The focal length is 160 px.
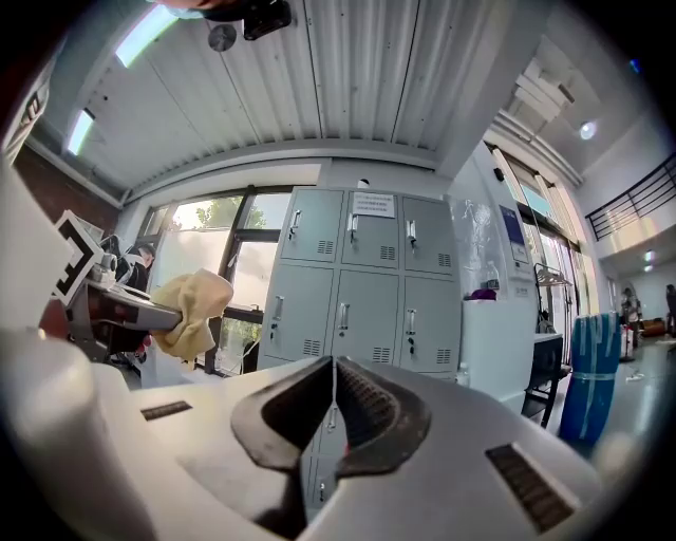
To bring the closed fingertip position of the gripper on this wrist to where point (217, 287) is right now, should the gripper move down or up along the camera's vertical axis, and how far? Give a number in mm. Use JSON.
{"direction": "up", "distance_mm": 37}

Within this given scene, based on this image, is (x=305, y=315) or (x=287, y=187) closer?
(x=305, y=315)

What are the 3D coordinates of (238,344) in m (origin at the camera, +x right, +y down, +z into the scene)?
(-0.979, 0.687, 1.347)

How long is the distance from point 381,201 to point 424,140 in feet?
4.35

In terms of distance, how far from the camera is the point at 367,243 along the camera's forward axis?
0.72 m

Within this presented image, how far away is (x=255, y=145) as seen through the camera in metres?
1.42

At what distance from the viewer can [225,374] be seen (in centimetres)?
124.1

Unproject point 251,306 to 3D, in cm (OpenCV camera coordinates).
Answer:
(-80.9, 30.0, 138.2)

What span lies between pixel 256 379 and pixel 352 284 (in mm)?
615

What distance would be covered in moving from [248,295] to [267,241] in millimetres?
558

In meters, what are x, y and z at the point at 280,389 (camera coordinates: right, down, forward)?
(-0.027, 0.054, 0.064)

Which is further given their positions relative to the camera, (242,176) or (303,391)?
(242,176)

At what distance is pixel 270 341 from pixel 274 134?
193.7 centimetres

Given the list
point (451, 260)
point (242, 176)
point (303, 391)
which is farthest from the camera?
point (242, 176)

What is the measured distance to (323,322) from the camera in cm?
64.1

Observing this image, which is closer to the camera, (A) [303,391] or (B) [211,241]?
(A) [303,391]

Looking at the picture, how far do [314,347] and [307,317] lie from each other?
12.5 cm

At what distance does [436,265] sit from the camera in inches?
26.98

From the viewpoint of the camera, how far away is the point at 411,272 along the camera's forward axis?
682 millimetres

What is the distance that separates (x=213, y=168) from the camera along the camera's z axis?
1.48m

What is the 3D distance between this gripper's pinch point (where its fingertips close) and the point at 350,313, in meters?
0.55

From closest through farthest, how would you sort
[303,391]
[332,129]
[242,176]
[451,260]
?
1. [303,391]
2. [451,260]
3. [332,129]
4. [242,176]

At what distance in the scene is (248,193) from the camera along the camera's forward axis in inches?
64.24

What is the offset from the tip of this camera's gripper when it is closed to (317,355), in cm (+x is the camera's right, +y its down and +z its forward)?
(-7.7, 27.6, 50.2)

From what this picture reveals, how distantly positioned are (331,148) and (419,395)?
6.036ft

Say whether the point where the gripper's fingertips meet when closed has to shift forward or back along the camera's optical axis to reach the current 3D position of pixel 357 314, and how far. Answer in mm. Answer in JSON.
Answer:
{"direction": "forward", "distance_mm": 539}

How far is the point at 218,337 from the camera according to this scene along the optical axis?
4.349ft
